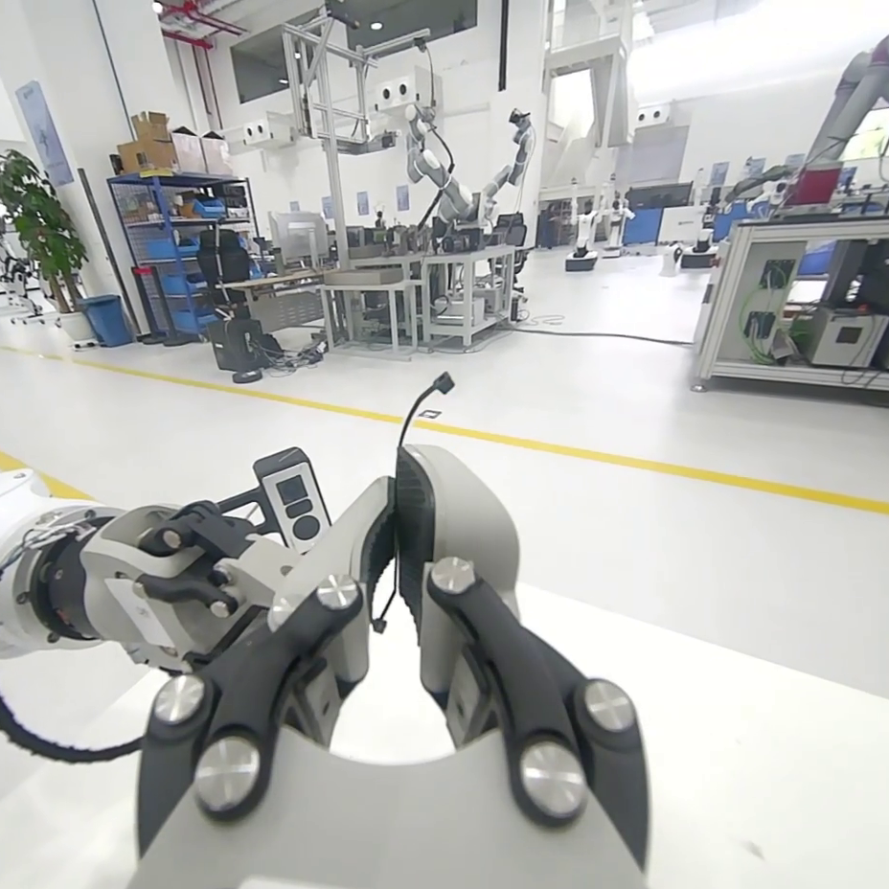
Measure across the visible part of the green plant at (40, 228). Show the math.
True size: about 51.5 cm
Endpoints: (21, 240), (66, 213)
Size in the image = sqrt((66 - 21)^2 + (240 - 213)^2) = 52 px
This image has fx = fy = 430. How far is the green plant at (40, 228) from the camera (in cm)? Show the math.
Depth = focal length * true size / size in the image = 430 * 51.5 / 52 = 425.9 cm
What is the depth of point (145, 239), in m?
4.446
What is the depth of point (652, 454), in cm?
209.6
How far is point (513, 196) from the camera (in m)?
4.250
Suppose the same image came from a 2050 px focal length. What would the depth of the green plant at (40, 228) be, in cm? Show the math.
Depth = focal length * true size / size in the image = 2050 * 51.5 / 52 = 2030.3 cm
